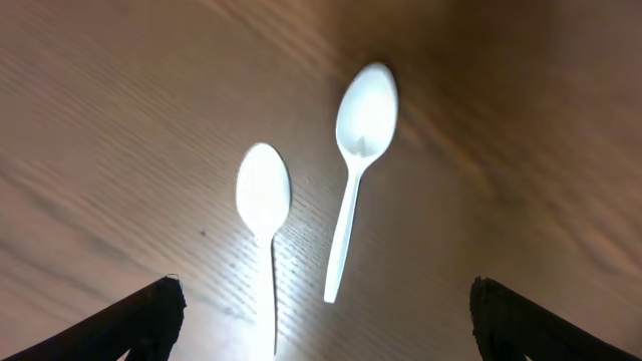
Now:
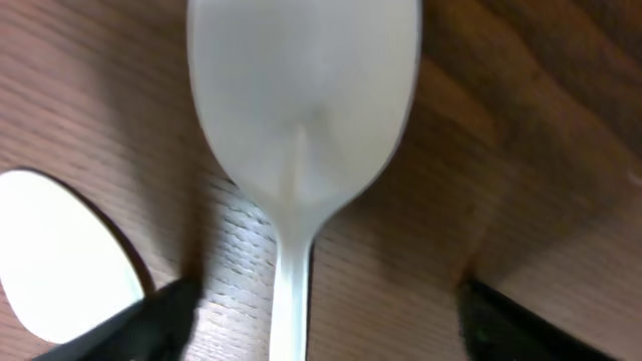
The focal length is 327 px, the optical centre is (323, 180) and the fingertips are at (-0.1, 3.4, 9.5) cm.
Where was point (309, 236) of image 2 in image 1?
[361, 172]
